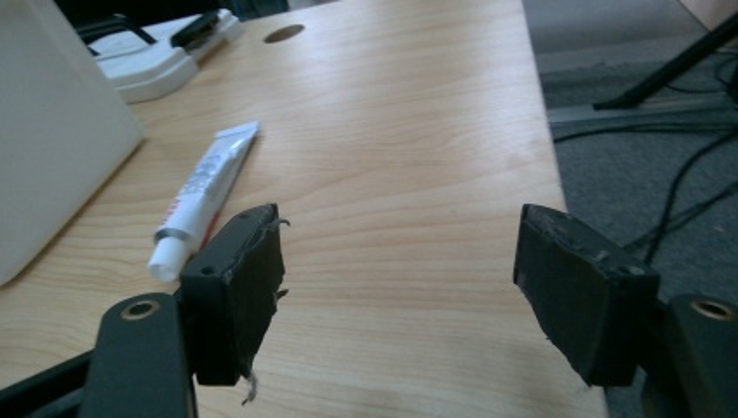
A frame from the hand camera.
Work out which of pixel (449, 129) and pixel (660, 185) is closer to the camera.
Answer:
Pixel (449, 129), by the look of it.
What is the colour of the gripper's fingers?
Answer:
The gripper's fingers are black.
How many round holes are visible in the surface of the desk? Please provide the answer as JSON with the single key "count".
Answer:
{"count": 1}
From the camera, how far is the tube seen at (204, 190)? A rough figure will do.
Answer:
The depth is 20 centimeters.
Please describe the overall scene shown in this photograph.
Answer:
The photograph shows a desk with a light wood-grain surface, viewed from between the two open fingers of a gripper. A squeezable tube with a screw cap lies on the left side of the desk, near a plain white object at the edge of the view. To the right, beyond the edge of the desk, cables lie on a grey floor.
whats closer to the camera pixel (26, 326) or pixel (237, 100)
Answer:
That would be pixel (26, 326).
